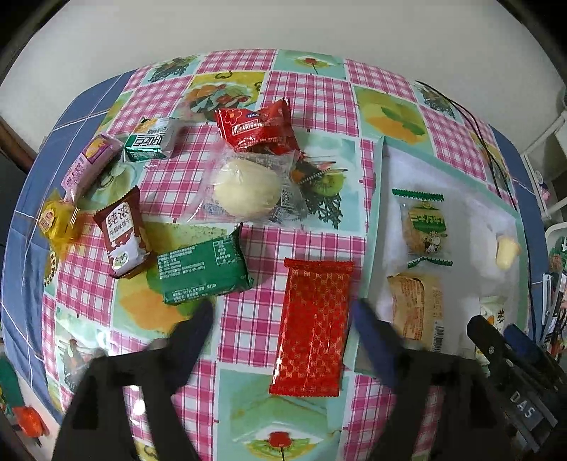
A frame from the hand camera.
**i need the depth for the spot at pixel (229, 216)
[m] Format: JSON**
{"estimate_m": 0.198}

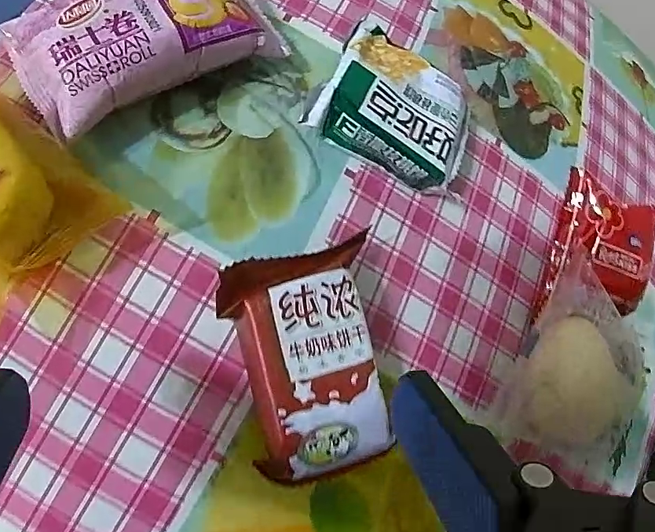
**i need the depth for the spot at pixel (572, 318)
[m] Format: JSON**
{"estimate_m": 0.186}

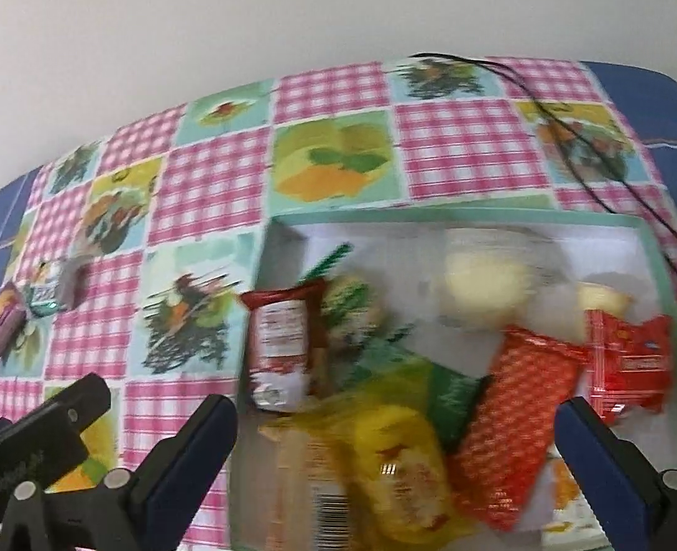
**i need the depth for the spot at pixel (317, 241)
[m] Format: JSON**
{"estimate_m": 0.295}

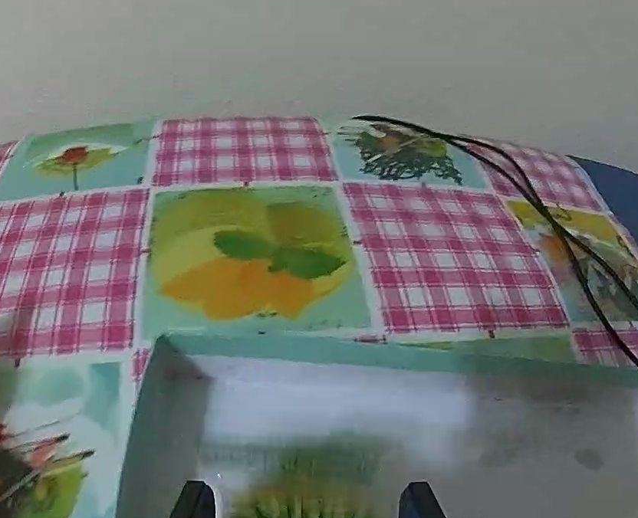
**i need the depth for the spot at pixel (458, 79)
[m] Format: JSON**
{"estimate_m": 0.389}

